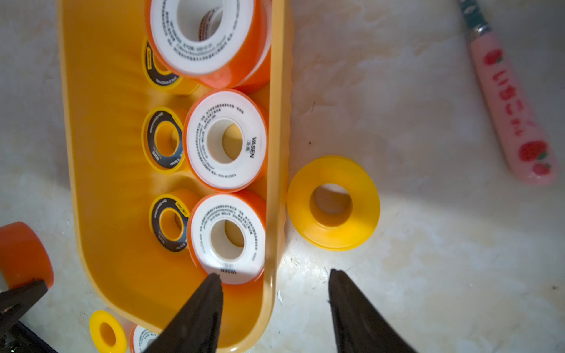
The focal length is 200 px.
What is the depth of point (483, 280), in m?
0.127
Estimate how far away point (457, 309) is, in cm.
13.4
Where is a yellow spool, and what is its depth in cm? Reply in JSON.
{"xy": [340, 232], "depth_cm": 12.9}
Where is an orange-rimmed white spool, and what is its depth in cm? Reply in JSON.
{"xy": [218, 60], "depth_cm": 11.6}
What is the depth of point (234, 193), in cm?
15.3
